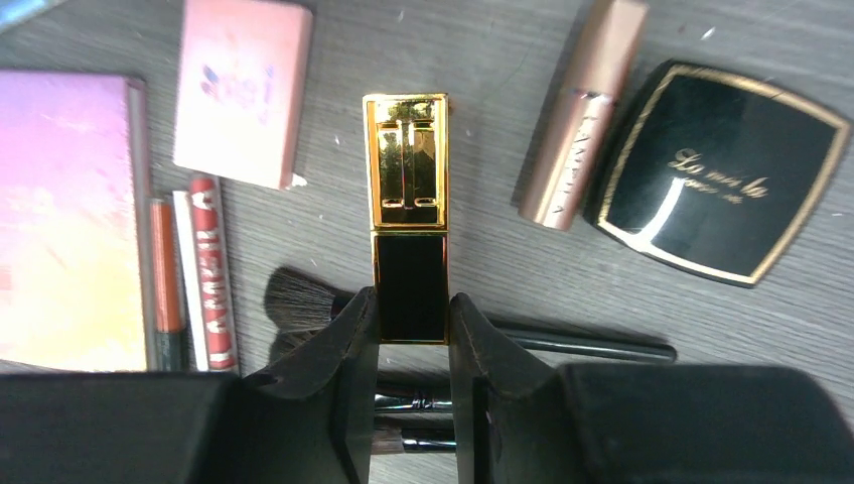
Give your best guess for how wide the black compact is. Approx. 6.7 centimetres
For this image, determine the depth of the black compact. Approx. 14.5 centimetres
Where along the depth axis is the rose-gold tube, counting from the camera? Approx. 14.7 centimetres
